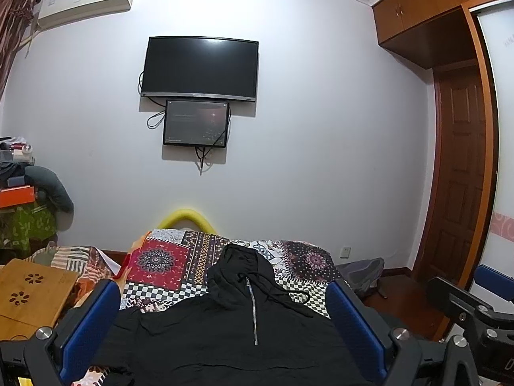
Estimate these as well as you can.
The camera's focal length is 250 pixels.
With view-space z negative in front of the camera, would the black hoodie at [233, 357] or the smaller screen at [195, 122] have a z of smaller magnitude? Answer the black hoodie at [233, 357] or the smaller screen at [195, 122].
The black hoodie

If a radar at the camera scanned the scene, which of the yellow foam tube at [187, 217] or the black hoodie at [233, 357] would give the shorter echo delay?
The black hoodie

If a robot cleared objects in order of distance from the camera, farthest first, would the short metal zip at [254, 313] be cleared before the smaller screen at [195, 122]?
No

If the two objects were actually the same size, which would look bigger in the image, the yellow foam tube at [187, 217] or the short metal zip at [254, 313]?
The short metal zip

